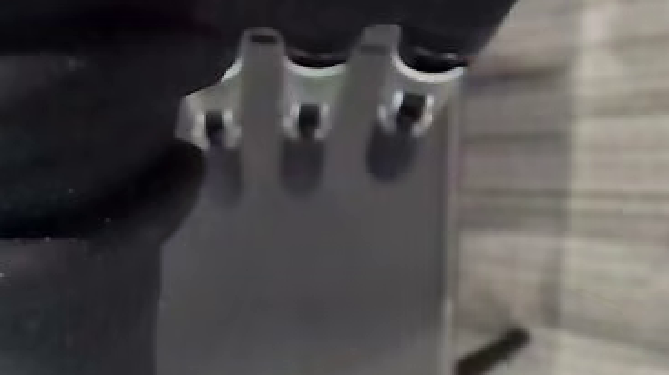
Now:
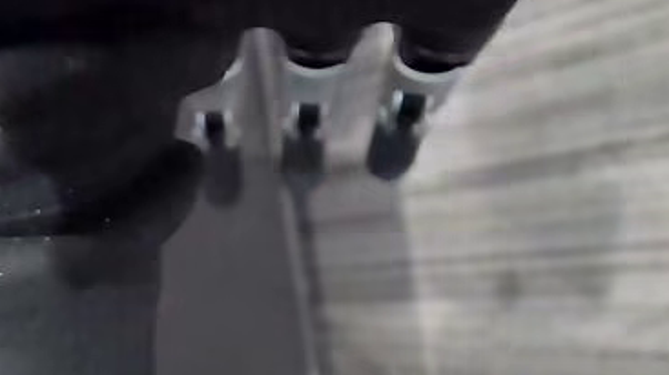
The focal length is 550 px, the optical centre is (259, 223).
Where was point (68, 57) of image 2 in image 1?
on the gripper
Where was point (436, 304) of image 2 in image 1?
[586, 246]
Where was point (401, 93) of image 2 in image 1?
on the gripper
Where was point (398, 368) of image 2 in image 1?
[524, 308]
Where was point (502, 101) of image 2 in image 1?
out of view
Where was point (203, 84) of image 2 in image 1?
on the gripper
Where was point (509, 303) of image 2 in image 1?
out of view
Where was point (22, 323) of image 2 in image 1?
on the gripper
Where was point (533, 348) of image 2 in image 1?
out of view
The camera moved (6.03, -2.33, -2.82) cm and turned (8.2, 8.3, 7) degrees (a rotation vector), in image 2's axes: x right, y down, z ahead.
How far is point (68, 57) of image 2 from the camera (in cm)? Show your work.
In image 1: it moves with the camera, so can't triangulate
Depth ≈ 5.0 cm
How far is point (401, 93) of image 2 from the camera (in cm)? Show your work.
In image 1: it moves with the camera, so can't triangulate
Depth ≈ 15.8 cm
